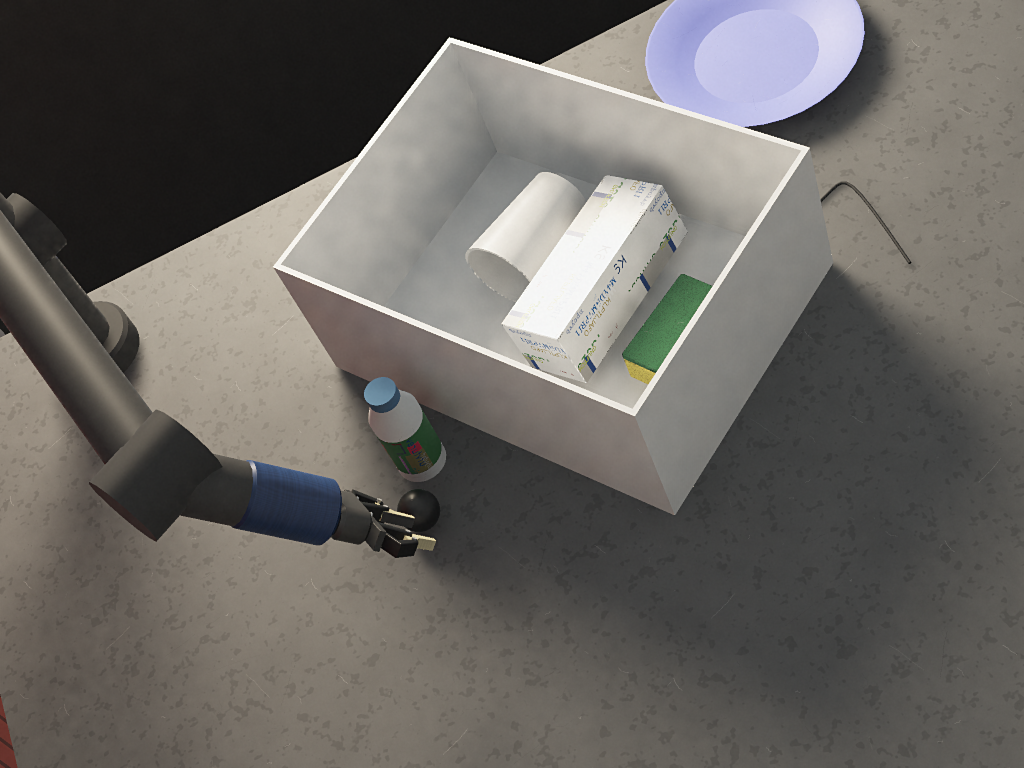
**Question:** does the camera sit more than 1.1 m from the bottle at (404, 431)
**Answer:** Yes

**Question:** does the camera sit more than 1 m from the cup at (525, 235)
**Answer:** Yes

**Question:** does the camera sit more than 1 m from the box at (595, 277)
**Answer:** Yes

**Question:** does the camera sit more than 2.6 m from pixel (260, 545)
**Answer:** No

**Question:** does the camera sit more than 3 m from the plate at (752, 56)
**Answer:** No

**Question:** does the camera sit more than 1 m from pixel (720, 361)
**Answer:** Yes

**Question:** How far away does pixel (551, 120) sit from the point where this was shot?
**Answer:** 1.76 m

